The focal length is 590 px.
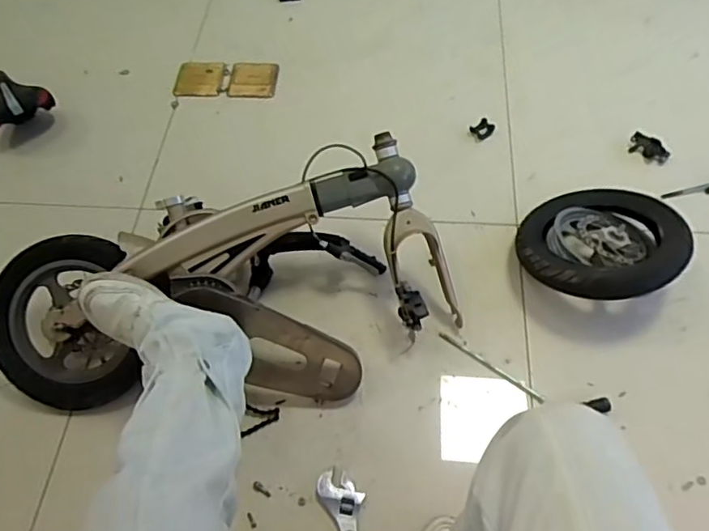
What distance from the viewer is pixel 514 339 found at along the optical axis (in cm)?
106.0

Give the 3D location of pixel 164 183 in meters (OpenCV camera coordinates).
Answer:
(-0.419, -0.181, 1.287)

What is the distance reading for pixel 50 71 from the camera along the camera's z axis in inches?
61.84

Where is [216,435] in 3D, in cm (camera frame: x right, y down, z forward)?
(-14.7, 18.1, 62.7)

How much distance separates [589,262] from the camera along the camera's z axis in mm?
1067

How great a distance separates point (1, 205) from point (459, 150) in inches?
42.60

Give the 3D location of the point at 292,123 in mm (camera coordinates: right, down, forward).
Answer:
(-141, -322, 1328)

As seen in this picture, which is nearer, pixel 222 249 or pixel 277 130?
pixel 222 249

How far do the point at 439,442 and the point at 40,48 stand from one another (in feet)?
4.988

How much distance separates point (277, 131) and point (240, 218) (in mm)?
393

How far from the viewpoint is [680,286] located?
3.570 feet

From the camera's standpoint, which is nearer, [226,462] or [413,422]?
[226,462]

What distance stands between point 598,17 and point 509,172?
58.5 cm

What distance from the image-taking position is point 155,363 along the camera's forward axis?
78.9 cm

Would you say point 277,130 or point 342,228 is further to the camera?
point 277,130

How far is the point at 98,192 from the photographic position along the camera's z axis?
4.372ft

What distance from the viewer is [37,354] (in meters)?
1.013

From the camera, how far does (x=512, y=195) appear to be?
1.237m

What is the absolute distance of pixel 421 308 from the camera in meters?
1.009

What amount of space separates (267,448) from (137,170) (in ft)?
2.360

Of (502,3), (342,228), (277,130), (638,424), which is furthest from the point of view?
(502,3)

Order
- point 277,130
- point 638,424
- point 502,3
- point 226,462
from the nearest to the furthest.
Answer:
point 226,462 → point 638,424 → point 277,130 → point 502,3

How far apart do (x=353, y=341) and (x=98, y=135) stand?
85.2 centimetres
